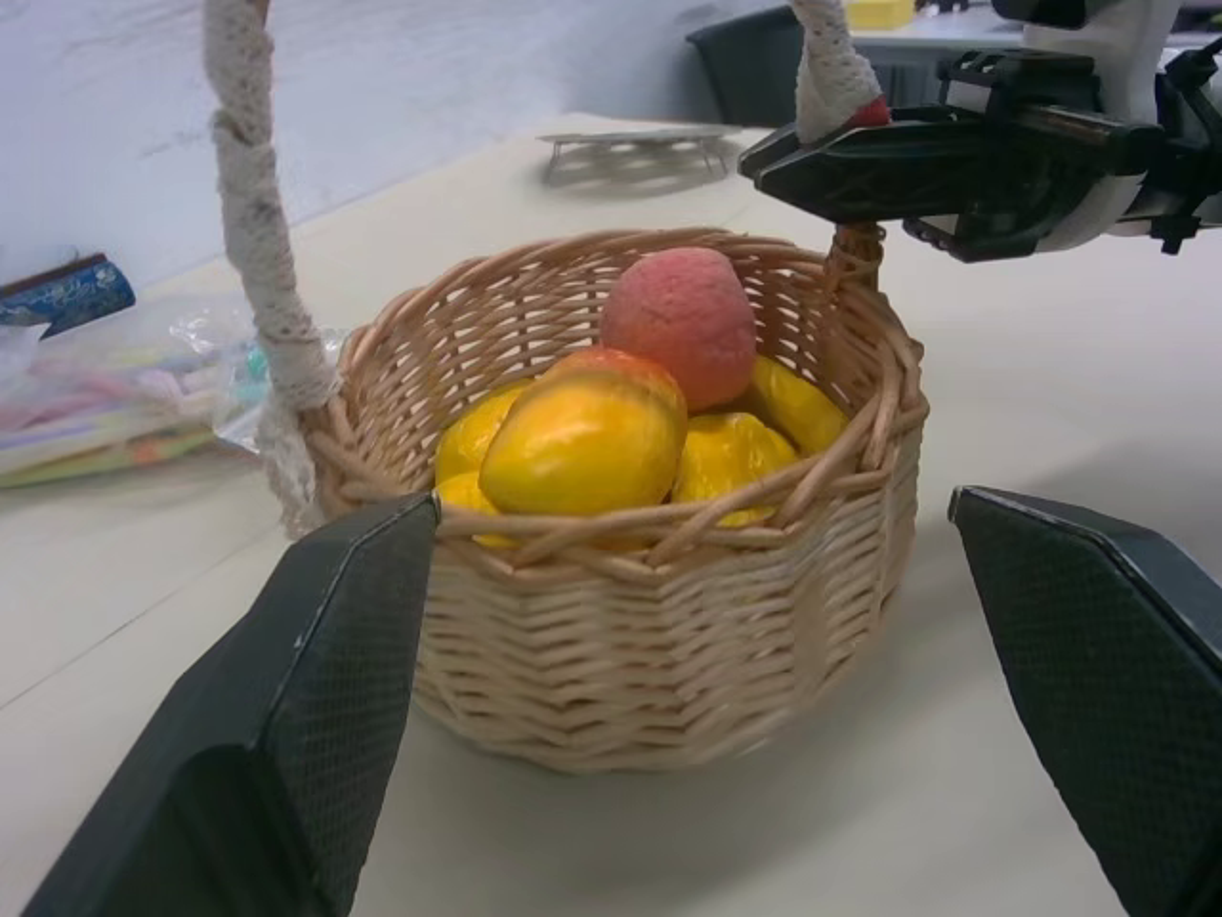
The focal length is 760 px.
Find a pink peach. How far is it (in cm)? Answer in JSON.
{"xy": [680, 321], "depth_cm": 25.9}
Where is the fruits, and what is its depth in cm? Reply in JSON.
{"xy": [611, 430], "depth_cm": 21.5}
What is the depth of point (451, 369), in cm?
30.8
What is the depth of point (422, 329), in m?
0.29
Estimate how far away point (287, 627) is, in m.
0.07
